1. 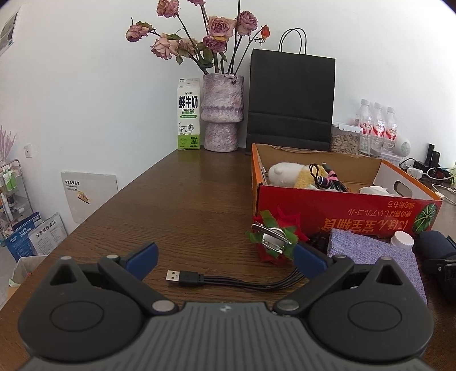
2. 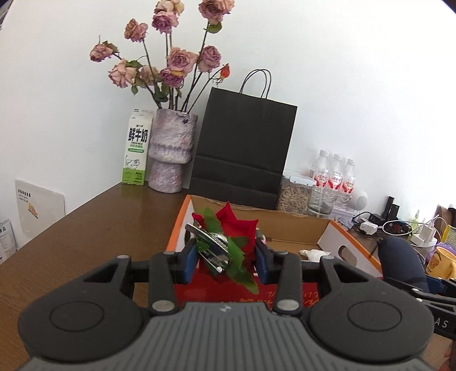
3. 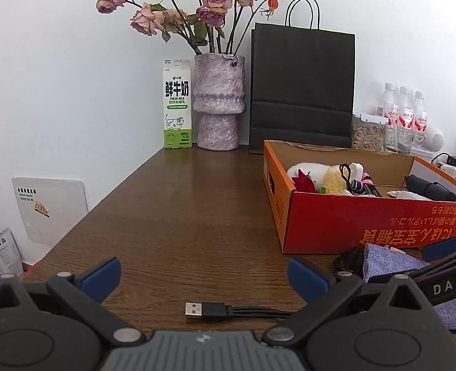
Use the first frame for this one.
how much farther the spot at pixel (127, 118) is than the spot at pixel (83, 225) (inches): 20
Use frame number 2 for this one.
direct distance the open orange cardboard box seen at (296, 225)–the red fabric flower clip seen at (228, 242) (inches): 14
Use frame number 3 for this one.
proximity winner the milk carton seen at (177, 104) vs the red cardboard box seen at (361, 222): red cardboard box
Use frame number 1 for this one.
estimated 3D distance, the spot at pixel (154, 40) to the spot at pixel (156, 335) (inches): 35
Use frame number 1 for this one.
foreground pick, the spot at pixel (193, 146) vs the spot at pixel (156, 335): spot at pixel (156, 335)
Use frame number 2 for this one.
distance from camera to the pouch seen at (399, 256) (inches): 7
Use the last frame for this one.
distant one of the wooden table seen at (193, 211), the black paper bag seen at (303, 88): black paper bag
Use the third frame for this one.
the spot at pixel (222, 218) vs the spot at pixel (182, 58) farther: spot at pixel (182, 58)
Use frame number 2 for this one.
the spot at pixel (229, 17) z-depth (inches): 22
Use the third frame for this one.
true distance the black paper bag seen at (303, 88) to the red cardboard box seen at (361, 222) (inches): 17
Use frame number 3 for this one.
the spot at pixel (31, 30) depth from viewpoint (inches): 25
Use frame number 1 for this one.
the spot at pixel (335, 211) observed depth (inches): 9
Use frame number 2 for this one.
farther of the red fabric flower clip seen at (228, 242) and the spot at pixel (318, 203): spot at pixel (318, 203)
